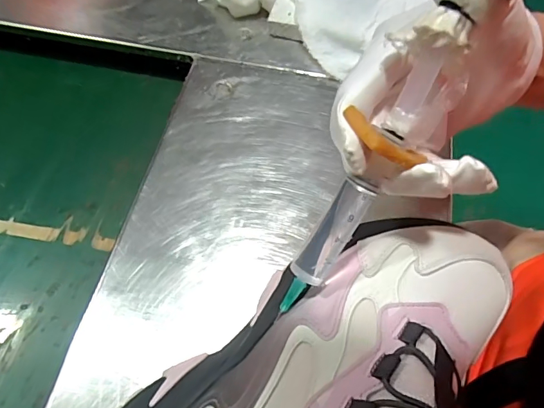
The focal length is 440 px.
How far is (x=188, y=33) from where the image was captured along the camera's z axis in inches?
16.39

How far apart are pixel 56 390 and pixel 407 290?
0.220 m

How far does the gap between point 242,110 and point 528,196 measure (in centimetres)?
40.9

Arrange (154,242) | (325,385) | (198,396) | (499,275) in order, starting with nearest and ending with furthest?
(325,385) < (198,396) < (499,275) < (154,242)

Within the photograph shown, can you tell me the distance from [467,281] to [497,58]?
0.115 m

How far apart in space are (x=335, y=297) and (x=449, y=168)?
0.081 metres

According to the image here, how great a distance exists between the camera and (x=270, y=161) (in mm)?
350

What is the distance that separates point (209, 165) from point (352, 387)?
0.704 feet

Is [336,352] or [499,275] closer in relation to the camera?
[336,352]

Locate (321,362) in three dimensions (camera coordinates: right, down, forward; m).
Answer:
(0.021, 0.067, 0.188)

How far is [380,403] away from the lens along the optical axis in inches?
6.59

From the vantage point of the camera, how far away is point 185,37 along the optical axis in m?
0.412

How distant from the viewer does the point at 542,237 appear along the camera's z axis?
500 mm

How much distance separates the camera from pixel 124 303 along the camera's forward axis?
29.8 cm

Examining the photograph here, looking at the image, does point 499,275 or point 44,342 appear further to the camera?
point 44,342

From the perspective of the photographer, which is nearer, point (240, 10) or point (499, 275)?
point (499, 275)

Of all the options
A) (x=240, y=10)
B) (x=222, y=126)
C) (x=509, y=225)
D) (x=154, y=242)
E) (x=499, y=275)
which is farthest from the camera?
(x=509, y=225)

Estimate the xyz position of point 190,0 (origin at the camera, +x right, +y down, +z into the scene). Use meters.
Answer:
(-0.082, -0.205, 0.439)

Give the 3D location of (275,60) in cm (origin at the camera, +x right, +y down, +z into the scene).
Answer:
(0.4, -13.3, 40.1)

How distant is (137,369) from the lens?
0.276 m

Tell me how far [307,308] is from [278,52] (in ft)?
0.889

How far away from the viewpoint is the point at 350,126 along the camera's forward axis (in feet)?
0.592

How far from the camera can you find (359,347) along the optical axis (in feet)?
0.624
